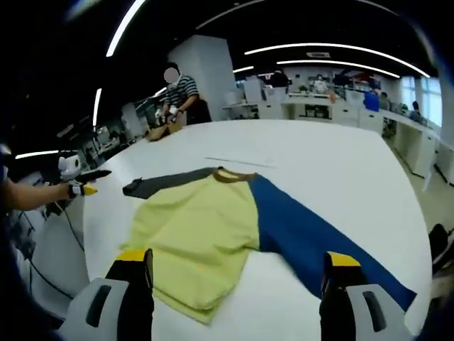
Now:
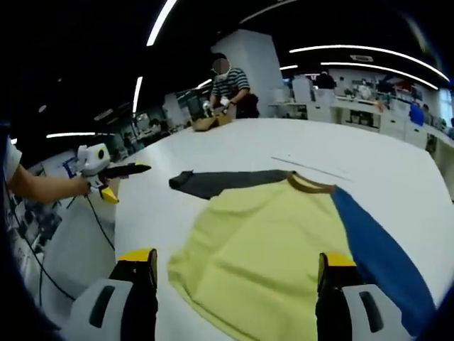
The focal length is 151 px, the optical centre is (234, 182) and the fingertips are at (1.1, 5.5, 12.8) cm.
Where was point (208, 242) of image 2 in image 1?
[145, 229]
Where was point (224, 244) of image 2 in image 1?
[158, 230]
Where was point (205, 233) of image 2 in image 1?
[142, 223]
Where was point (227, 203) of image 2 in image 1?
[161, 199]
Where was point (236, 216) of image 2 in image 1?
[167, 208]
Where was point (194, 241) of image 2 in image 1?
[135, 231]
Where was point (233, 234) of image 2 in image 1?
[165, 222]
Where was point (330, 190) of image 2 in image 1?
[249, 178]
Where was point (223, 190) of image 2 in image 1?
[159, 190]
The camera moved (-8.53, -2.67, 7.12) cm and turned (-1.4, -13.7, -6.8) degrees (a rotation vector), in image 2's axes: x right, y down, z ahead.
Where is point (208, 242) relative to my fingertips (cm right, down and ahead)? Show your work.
Same point in image 1: (145, 229)
Lens distortion: too large to triangulate
Depth ≈ 23.9 cm
Right of the camera ≈ -4.4 cm
Down from the camera ≈ 10.0 cm
Offset = (right, down, depth) - fingertips = (-4.4, 10.0, 23.9) - (1.1, 5.5, 12.8) = (-5.5, 4.5, 11.1) cm
Between the fingers? no
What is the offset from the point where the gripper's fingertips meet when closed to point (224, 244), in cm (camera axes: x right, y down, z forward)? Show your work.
Same point in image 1: (158, 230)
Lens distortion: too large to triangulate
Depth ≈ 25.0 cm
Right of the camera ≈ -1.7 cm
Down from the camera ≈ 10.8 cm
Offset = (right, down, depth) - fingertips = (-1.7, 10.8, 25.0) - (1.1, 5.5, 12.8) = (-2.8, 5.3, 12.2) cm
Between the fingers? no
